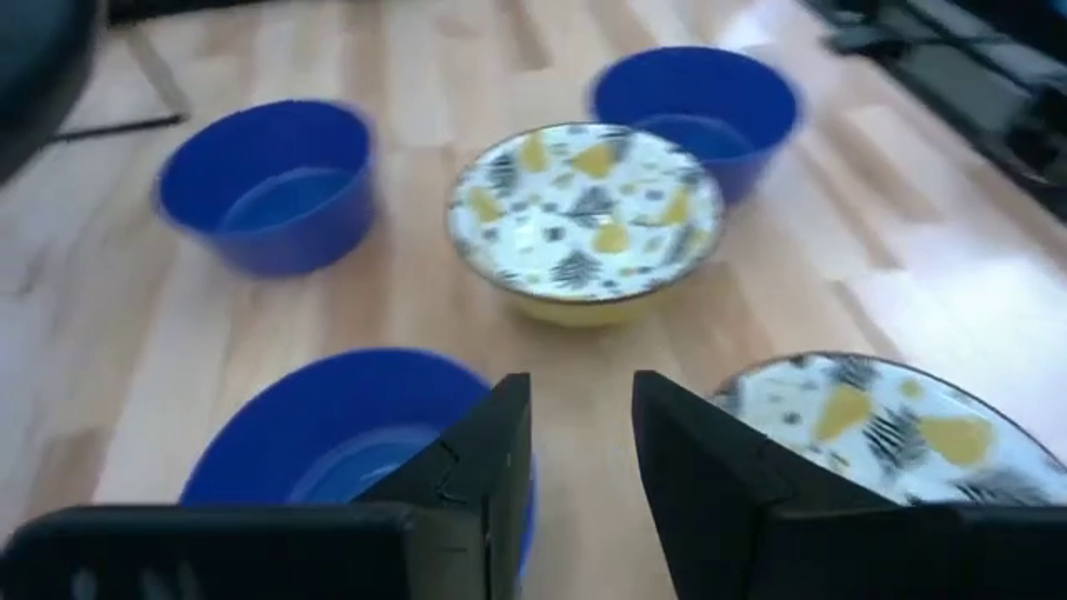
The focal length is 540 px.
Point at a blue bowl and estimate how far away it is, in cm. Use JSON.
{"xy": [264, 190], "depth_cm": 35.1}
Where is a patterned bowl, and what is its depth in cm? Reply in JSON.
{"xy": [587, 202], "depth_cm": 30.0}
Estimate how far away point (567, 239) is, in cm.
29.8
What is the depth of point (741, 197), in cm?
31.4
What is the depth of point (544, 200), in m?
0.298
